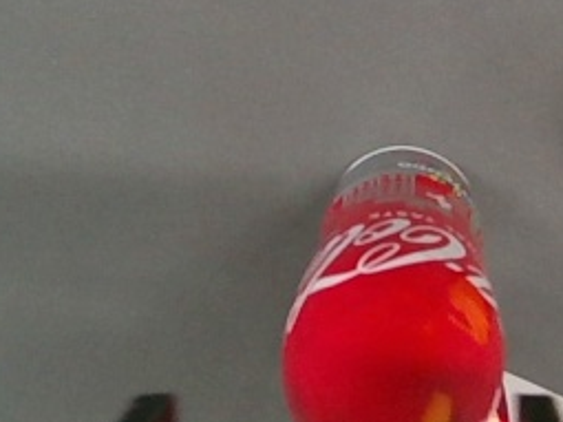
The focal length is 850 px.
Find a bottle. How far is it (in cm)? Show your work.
Position in the image: (394, 345)
Edge pixels: (290, 407), (493, 407)
Span in the image = 493 - 290 = 203 px
Physical span ≈ 4.2 cm
Distance = focal length · physical span / span in the image = 850 · 4.2 / 203 = 17.6 cm
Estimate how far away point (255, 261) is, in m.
0.305
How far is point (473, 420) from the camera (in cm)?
16.7
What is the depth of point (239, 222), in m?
0.302
